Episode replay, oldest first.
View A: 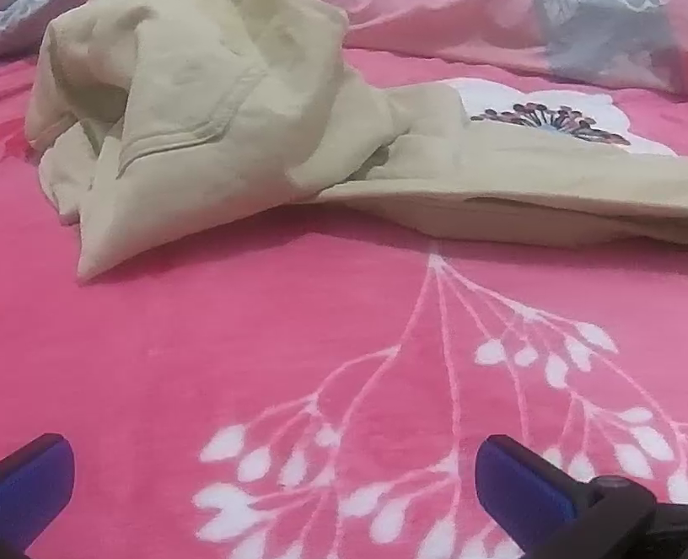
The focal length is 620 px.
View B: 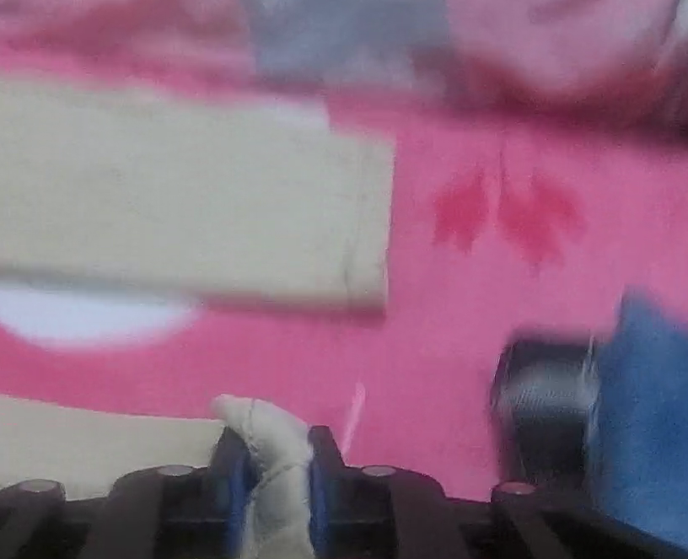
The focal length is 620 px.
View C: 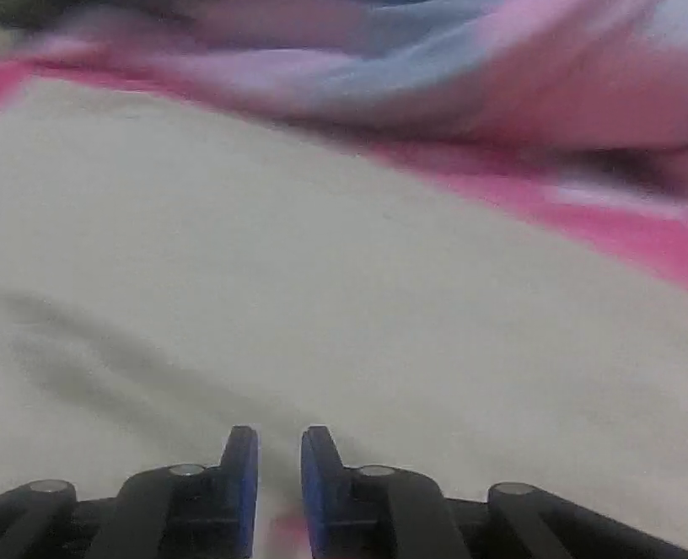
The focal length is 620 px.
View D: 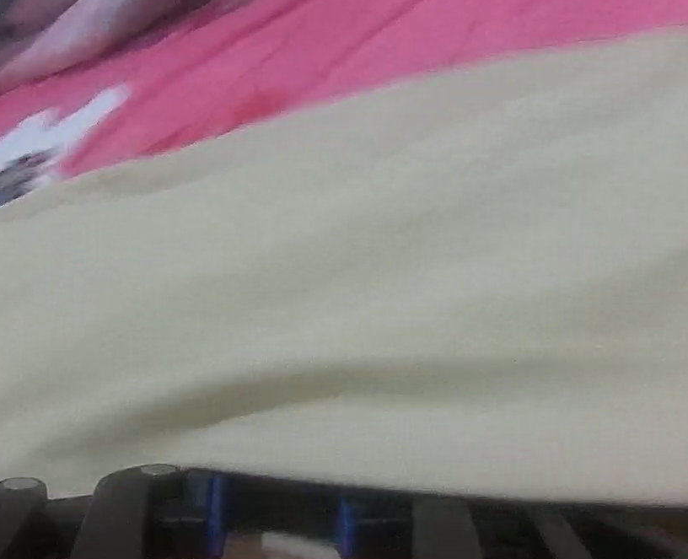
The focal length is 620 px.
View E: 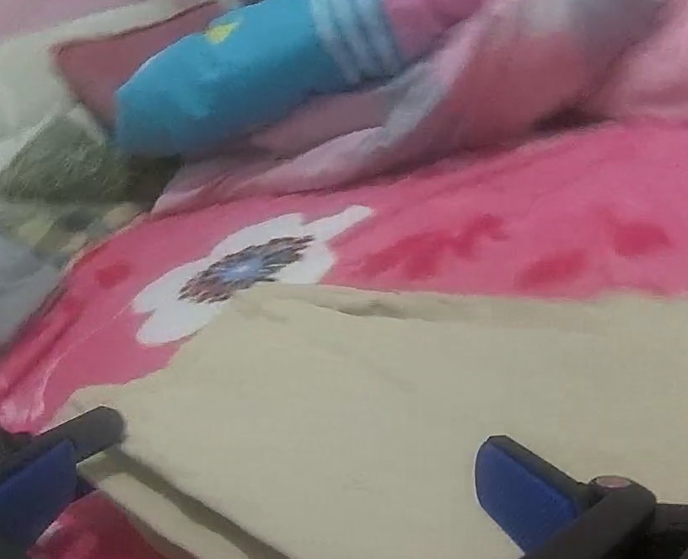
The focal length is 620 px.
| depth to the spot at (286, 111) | 30.5 in |
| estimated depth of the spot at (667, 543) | 3.1 in |
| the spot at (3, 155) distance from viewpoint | 40.6 in |
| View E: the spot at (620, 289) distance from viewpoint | 14.5 in |
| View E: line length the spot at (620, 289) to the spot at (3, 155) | 41.9 in |
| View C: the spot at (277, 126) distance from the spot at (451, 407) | 9.9 in |
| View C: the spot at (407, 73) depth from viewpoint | 16.2 in |
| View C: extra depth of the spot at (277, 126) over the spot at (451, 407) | 7.3 in |
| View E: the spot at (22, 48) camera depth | 43.7 in |
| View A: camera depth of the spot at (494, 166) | 15.5 in |
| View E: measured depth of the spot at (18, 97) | 42.7 in |
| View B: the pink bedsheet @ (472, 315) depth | 10.8 in |
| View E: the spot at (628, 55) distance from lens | 24.1 in |
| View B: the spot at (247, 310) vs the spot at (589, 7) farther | The spot at (589, 7) |
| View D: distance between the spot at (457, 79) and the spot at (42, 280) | 8.0 in |
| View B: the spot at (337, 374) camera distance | 9.1 in |
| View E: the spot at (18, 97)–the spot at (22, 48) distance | 4.7 in |
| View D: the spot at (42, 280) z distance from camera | 10.6 in |
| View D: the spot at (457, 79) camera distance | 9.6 in |
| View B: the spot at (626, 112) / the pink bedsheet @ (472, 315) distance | 11.7 in |
